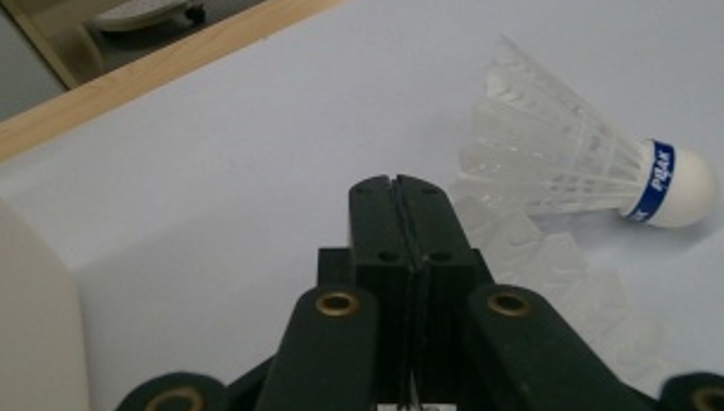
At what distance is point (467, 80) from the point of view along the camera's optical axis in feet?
0.811

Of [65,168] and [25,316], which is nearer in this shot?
[25,316]

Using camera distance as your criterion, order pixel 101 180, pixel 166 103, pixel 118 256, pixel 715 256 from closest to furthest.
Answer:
pixel 715 256 < pixel 118 256 < pixel 101 180 < pixel 166 103

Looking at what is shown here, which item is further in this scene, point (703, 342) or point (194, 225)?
point (194, 225)

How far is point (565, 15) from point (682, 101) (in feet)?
0.268

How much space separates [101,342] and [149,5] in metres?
1.781

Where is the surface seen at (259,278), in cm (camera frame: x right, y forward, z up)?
(-3.9, 19.7, -2.8)

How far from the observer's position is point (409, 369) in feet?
0.275

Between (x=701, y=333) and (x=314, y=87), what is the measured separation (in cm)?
19.8

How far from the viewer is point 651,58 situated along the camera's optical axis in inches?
8.97

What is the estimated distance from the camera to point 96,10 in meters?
1.202

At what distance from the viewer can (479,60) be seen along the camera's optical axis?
254mm

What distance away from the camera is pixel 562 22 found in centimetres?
26.0

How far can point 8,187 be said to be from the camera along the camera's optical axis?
27.5 centimetres

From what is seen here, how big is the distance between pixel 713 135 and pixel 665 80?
35 mm

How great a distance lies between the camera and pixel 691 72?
0.216 metres

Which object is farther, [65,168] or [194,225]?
[65,168]

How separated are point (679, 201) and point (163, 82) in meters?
0.316

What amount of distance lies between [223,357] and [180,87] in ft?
0.611

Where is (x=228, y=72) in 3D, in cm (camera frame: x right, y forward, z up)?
(-7.9, 30.1, 7.9)

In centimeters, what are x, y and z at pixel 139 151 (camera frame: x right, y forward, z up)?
(-11.9, 27.0, 2.9)

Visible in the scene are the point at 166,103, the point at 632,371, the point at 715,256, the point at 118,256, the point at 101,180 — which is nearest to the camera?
the point at 632,371

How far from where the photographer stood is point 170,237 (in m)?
0.222
